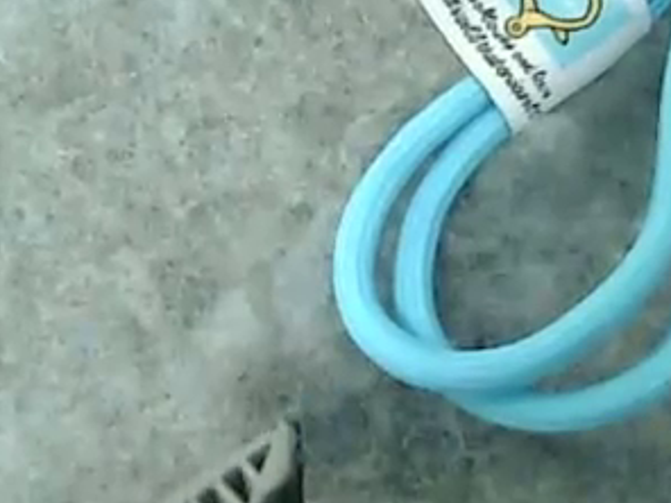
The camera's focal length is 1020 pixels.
Q1. What's the camera's distance to the spot at column 232, row 55?
A1. 16.0 centimeters

Q2. What's the camera's distance to the spot at column 73, row 452?
A2. 14.8 centimeters

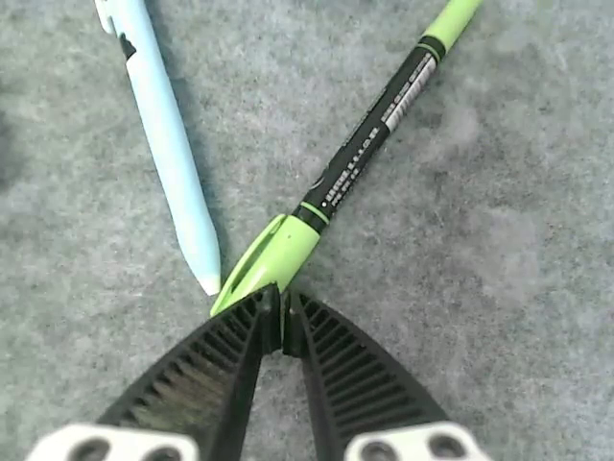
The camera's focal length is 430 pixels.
Q3. What's the camera's distance to the spot at column 328, row 400?
A3. 8.6 centimeters

Q4. What's the camera's distance to the spot at column 58, row 199?
A4. 13.1 centimeters

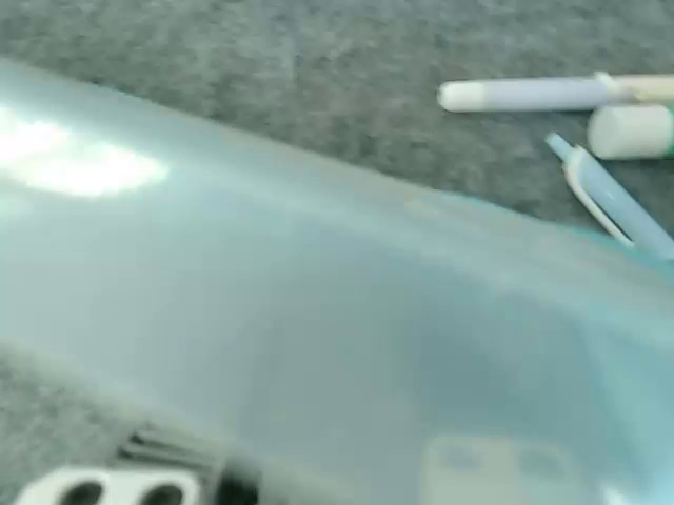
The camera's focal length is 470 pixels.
Q5. What's the camera's distance to the spot at column 84, row 43?
A5. 19.5 centimeters

Q6. What's the camera's distance to the spot at column 64, row 49?
A6. 19.5 centimeters

